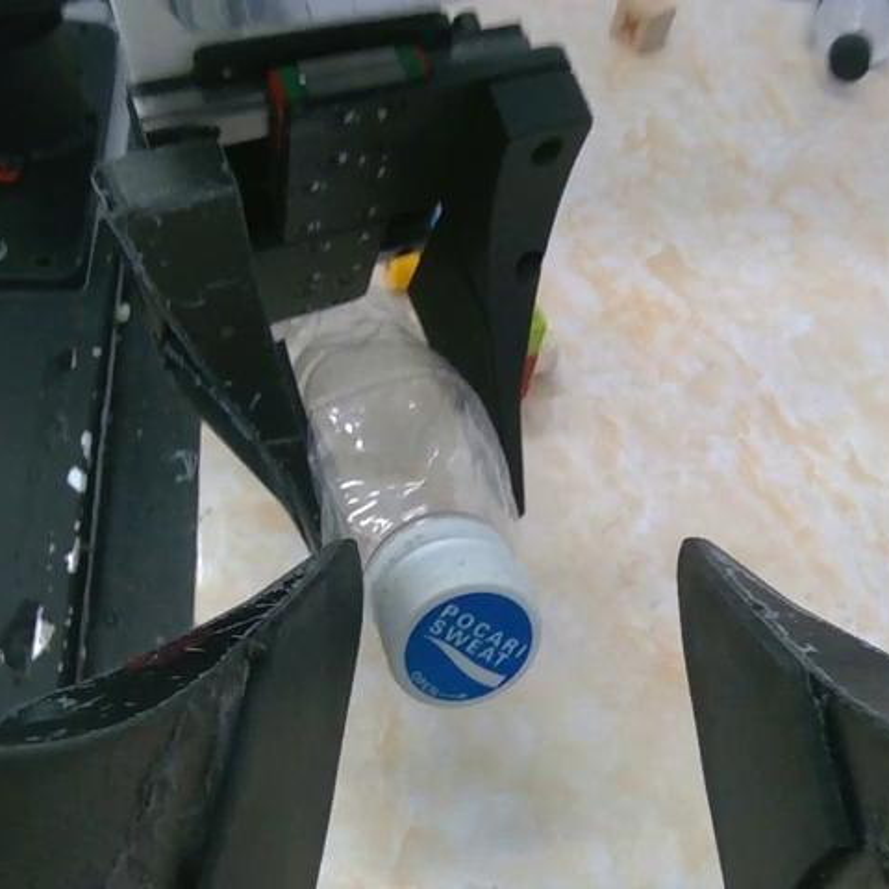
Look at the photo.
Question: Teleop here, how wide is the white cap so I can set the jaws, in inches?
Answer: 1.1 inches

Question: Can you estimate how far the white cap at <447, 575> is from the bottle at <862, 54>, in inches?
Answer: 22.9 inches

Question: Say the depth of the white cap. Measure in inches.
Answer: 5.7 inches

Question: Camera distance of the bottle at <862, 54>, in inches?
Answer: 22.5 inches

